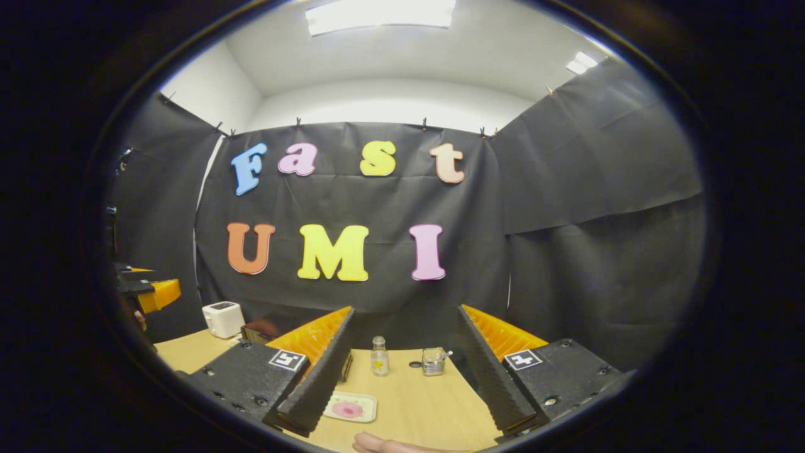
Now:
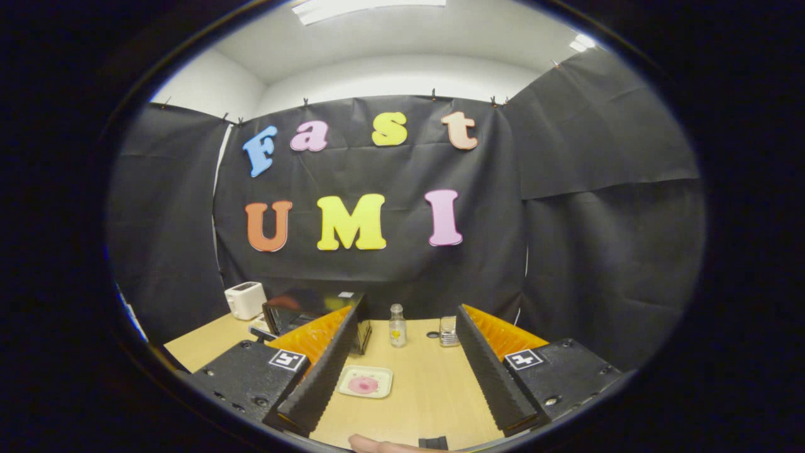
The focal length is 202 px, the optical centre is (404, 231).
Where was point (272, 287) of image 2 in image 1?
[250, 310]
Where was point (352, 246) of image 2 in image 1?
[333, 276]
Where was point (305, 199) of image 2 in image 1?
[288, 225]
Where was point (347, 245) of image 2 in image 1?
[328, 275]
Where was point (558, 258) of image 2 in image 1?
[540, 291]
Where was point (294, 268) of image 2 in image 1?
[273, 293]
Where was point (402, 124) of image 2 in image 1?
[391, 155]
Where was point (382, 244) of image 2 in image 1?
[364, 276]
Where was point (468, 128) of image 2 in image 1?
[456, 161]
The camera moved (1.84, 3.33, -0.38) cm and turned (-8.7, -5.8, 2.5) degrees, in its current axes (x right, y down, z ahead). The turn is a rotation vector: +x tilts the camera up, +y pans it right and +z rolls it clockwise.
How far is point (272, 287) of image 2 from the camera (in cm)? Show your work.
In image 1: (250, 310)
Lens distortion: too large to triangulate
Depth ≈ 91.2 cm
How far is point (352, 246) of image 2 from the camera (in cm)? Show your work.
In image 1: (333, 276)
Lens distortion: too large to triangulate
Depth ≈ 98.7 cm
